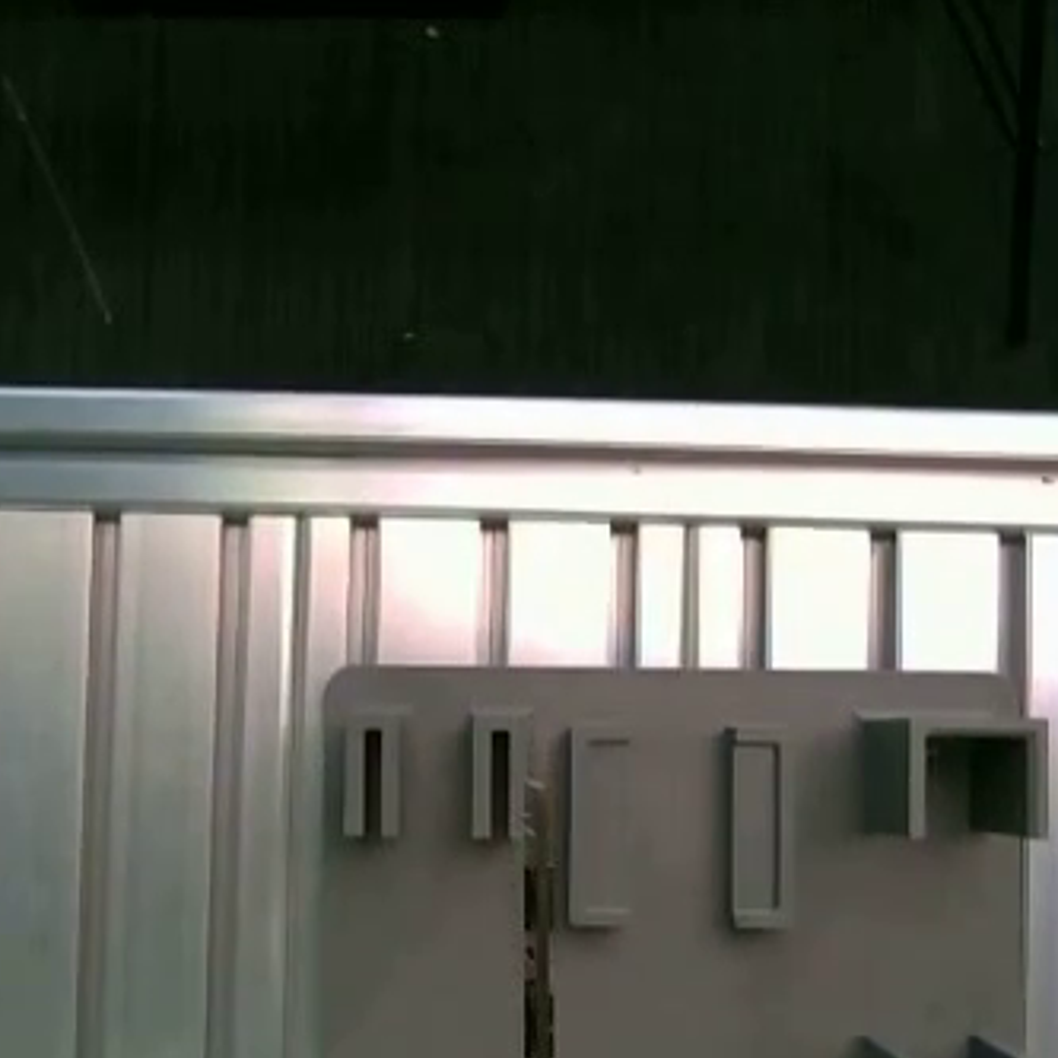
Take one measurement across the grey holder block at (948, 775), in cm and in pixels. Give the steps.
True size ≈ 4.8 cm
Opposite edges: (862, 775), (1043, 775)
Size in the image = 1043 - 862 = 181 px
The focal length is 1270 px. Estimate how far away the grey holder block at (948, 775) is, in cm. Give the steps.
Distance from the camera = focal length · true size / size in the image = 1270 · 4.8 / 181 = 33.7 cm
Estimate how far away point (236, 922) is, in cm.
37.9
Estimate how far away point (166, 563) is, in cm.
38.4
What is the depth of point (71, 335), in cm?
117.5
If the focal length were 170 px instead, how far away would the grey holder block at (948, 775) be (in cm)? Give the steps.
Distance from the camera = focal length · true size / size in the image = 170 · 4.8 / 181 = 4.5 cm
